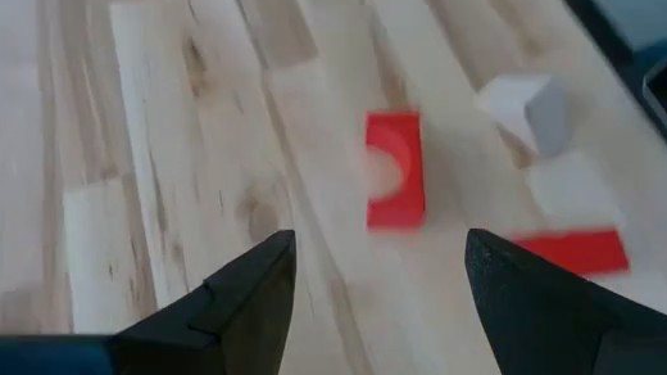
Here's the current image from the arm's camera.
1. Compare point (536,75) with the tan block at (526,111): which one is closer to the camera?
The tan block at (526,111) is closer.
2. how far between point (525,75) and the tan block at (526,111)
Around 0.052 m, point to point.
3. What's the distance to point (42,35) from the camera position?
0.301 m.
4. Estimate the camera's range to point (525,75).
0.268 m.
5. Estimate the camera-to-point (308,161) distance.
I'd say 0.253 m.
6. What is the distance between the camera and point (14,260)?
0.240 m from the camera.
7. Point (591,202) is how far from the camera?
Maybe 0.234 m.
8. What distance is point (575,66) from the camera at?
That's 0.268 m.
